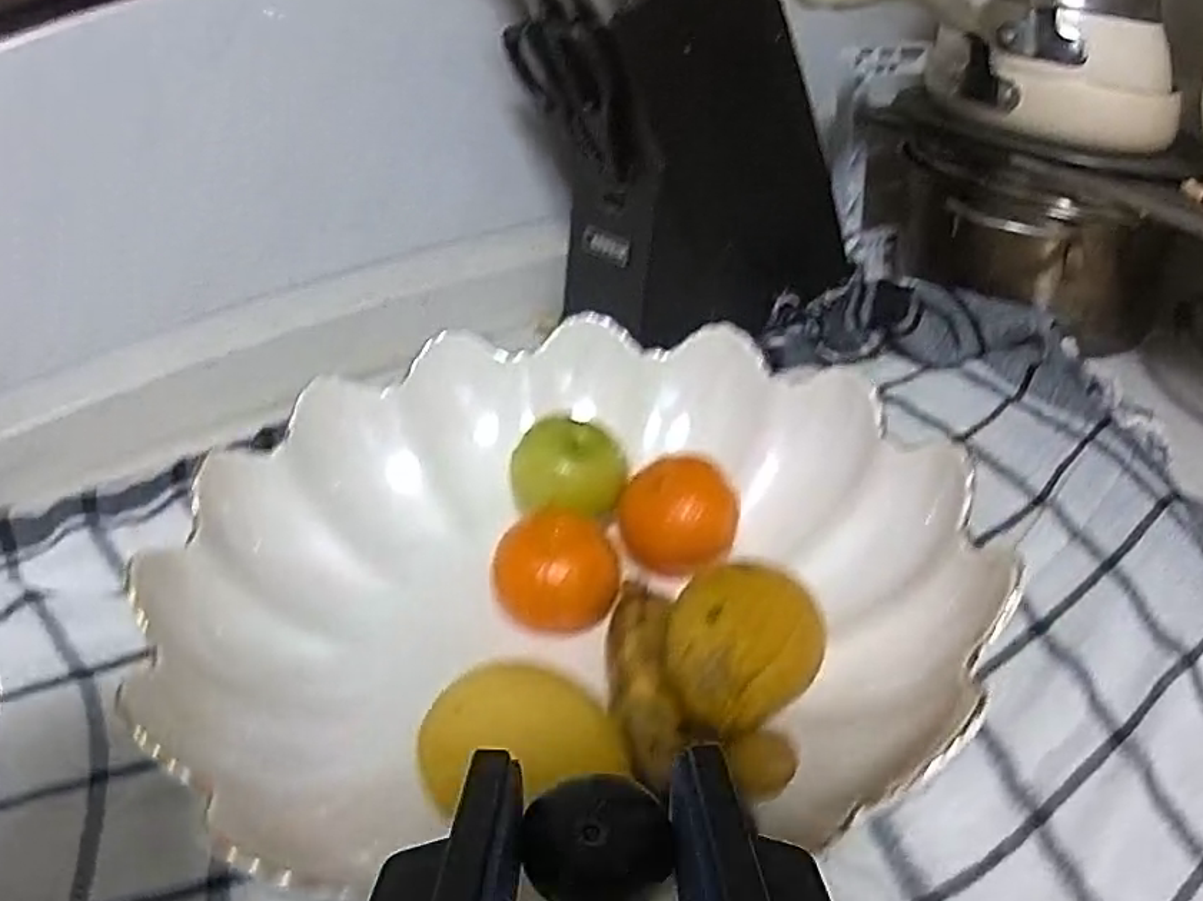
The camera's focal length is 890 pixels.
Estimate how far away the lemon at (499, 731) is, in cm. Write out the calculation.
Real span: about 5.2 cm
Opposite edges: (416, 752), (604, 707)
Span in the image = sqrt((604 - 416)^2 + (752 - 707)^2) = 193 px
Distance = focal length * real span / span in the image = 890 * 5.2 / 193 = 24.0 cm
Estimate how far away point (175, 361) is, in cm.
45.2
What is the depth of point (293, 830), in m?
0.231
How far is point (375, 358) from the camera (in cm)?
50.9
